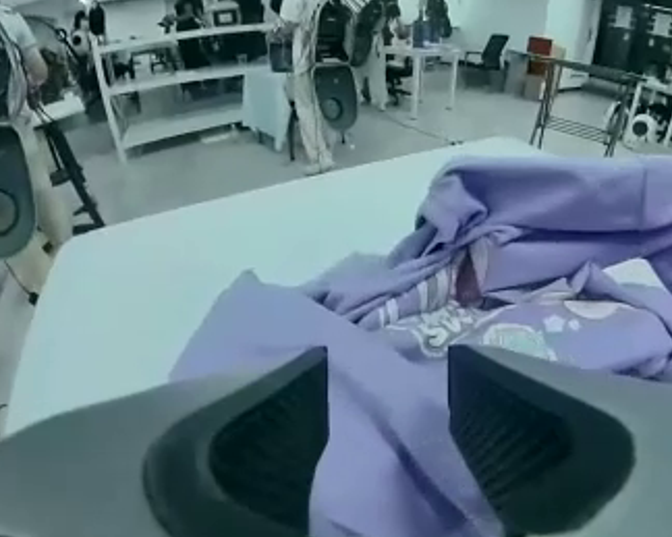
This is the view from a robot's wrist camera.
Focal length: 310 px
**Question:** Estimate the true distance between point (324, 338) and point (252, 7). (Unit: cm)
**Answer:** 336.9 cm

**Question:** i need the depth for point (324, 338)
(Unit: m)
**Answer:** 0.192 m

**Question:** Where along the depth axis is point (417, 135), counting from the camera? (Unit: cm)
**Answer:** 262.8 cm

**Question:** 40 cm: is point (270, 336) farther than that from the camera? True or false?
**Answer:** false

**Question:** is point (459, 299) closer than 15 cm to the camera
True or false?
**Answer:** false

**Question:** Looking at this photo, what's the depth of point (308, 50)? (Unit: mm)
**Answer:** 1722 mm

